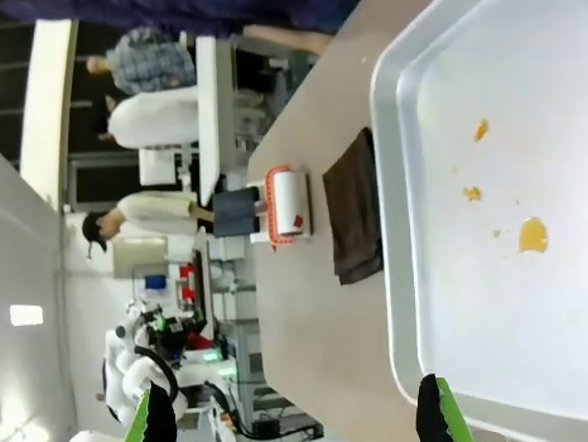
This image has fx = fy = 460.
Prompt: Kindly provide the distance between the silver tray @ (554, 107) and the spot at (116, 182).
a: 259.3 inches b: 419.9 inches
Response: a

Prompt: Compute the depth of the silver tray @ (554, 107) in camera coordinates.
a: 16.4 inches b: 7.4 inches c: 5.0 inches d: 11.1 inches
Response: d

Prompt: Between the spot at (318, 402) and the spot at (178, 149), what's the distance?
a: 188.3 inches b: 114.8 inches c: 309.1 inches d: 70.0 inches
Response: a

Prompt: Tell me the distance between the camera and the spot at (318, 402).
a: 30.1 inches b: 61.6 inches
Response: a

Prompt: depth from camera for the spot at (163, 94)
a: 85.2 inches b: 149.8 inches c: 263.1 inches d: 462.3 inches
Response: b

